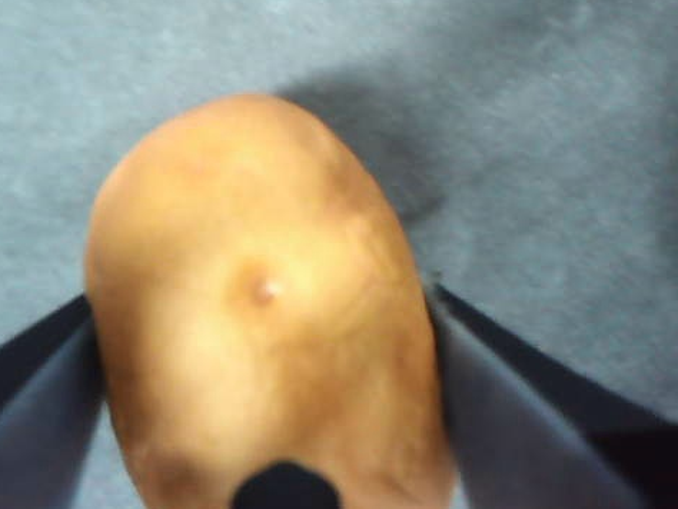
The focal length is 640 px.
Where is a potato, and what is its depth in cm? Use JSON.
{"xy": [262, 323], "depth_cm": 8.9}
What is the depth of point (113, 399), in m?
0.10
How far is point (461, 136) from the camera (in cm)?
14.3
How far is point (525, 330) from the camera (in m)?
0.15
